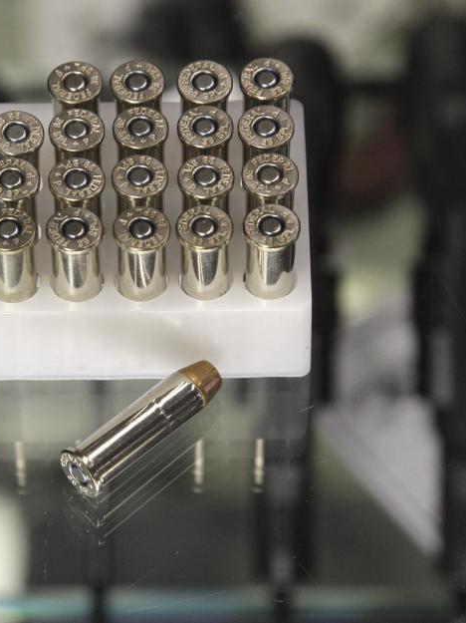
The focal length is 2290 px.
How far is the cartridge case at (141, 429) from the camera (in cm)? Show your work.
Edges: (69, 482), (213, 364)
Actual size ≈ 3.8 cm
Size in pixels = √((213 - 69)² + (482 - 364)²) = 186 px
Distance = focal length · actual size / size in pixels = 2290 · 3.8 / 186 = 46.8 cm
